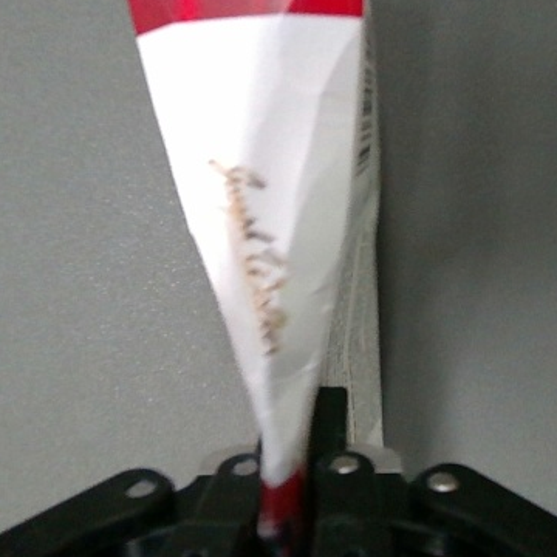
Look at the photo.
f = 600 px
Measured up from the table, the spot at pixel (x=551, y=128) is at 0 millimeters.
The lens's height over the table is 203 millimeters.
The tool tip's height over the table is 49 millimeters.
